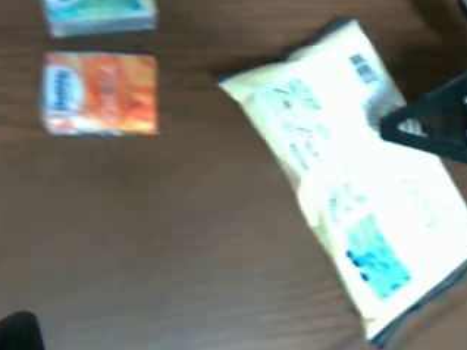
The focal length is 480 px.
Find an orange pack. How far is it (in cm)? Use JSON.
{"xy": [97, 97], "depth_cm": 32.2}
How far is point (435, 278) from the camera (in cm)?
35.5
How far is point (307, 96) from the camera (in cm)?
34.3
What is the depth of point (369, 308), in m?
0.341
